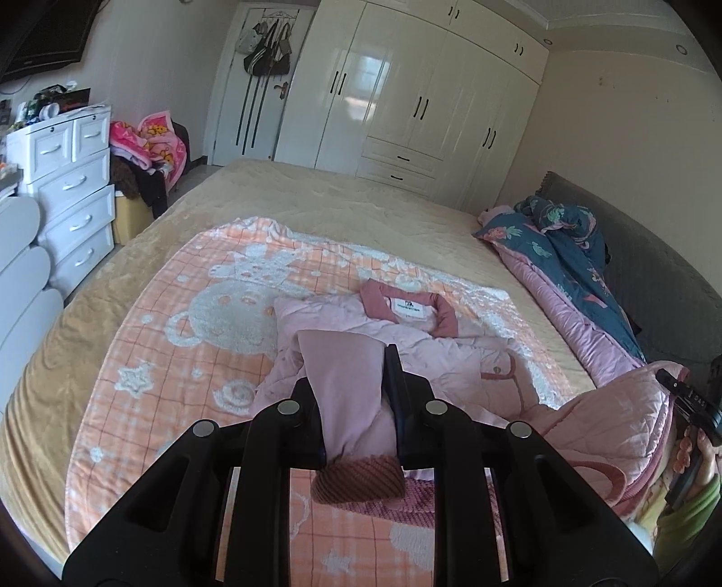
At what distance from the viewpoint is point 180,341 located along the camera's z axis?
0.38 m

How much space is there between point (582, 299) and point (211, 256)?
125.7 cm

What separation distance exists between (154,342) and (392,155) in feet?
8.44

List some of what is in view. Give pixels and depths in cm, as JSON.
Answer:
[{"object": "peach blanket", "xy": [180, 289], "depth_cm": 46.4}, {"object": "pink quilted jacket", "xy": [406, 342], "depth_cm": 45.2}]

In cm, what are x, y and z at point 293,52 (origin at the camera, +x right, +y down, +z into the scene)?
(-69.4, -241.6, 203.5)

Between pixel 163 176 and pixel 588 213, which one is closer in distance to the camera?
pixel 588 213

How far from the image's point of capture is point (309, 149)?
92.06 inches

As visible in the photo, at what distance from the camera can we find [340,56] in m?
1.83

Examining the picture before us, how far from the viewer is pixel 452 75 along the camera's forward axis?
1.97 meters

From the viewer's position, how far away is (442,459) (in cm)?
5.7

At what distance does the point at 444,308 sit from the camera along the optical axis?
2.086ft

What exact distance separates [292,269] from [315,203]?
0.52 metres

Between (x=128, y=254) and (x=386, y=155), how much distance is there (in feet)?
7.93

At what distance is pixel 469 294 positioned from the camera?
82.5 cm

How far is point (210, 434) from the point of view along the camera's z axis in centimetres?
6.2

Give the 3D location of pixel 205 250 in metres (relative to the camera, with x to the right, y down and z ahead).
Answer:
(-0.371, -0.089, 0.587)

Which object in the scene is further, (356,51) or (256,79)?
(256,79)

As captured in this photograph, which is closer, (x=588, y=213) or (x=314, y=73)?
(x=588, y=213)
